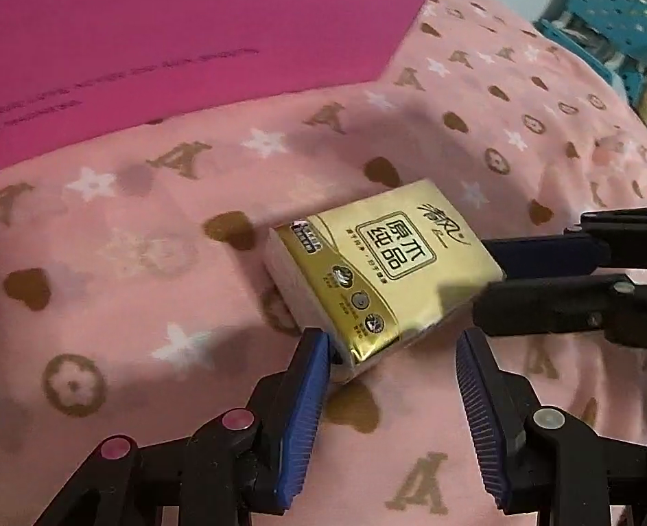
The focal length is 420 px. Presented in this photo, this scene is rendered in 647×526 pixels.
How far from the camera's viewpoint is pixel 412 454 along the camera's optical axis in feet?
0.42

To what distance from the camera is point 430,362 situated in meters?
0.15

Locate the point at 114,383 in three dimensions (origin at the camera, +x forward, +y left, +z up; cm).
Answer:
(11.5, 6.5, -3.7)

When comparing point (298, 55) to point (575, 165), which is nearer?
point (298, 55)

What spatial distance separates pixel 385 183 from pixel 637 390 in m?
0.17

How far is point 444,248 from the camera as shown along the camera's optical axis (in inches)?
5.60

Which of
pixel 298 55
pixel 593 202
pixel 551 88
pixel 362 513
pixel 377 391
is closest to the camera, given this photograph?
pixel 362 513

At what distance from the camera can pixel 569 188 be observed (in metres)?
0.23

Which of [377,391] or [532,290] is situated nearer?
[532,290]

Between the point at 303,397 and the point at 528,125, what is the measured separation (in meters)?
0.26

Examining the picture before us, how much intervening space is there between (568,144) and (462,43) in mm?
124

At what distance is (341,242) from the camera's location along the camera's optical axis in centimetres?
13.5

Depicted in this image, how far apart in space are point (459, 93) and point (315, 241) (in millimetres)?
186

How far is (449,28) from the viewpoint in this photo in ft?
1.00

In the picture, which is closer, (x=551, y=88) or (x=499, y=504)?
(x=499, y=504)

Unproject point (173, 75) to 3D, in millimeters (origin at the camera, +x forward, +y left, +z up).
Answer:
(155, 65, 75)

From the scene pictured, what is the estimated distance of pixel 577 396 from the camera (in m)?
0.15

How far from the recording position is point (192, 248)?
0.483 ft

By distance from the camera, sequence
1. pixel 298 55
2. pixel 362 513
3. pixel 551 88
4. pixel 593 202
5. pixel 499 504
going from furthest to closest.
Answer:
pixel 551 88, pixel 593 202, pixel 298 55, pixel 362 513, pixel 499 504

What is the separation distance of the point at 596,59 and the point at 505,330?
0.85m

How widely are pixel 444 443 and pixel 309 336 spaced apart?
6.3 centimetres

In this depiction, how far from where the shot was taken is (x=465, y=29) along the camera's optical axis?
317mm

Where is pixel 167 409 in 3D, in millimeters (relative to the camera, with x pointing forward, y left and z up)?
(116, 48, -44)
